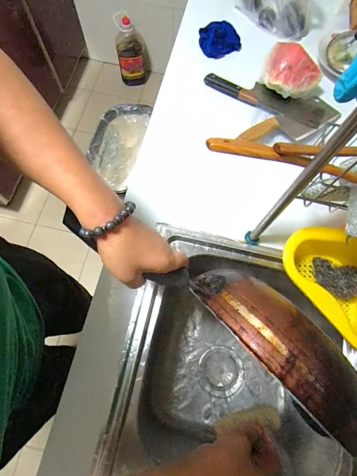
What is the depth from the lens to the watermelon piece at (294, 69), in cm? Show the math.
Edge pixels: (260, 73), (321, 73)
True size across the line of sight ≈ 14.0 cm
Size in pixels = 321 - 260 = 61 px
Focal length ≈ 270 px
Distance = focal length * true size / size in pixels = 270 * 14.0 / 61 = 62.0 cm
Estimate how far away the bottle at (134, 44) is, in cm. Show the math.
Edge pixels: (123, 11), (138, 86)
True size across the line of sight ≈ 42.9 cm
Size in pixels = sqrt((138 - 123)^2 + (86 - 11)^2) = 76 px
Distance = focal length * true size / size in pixels = 270 * 42.9 / 76 = 152.4 cm
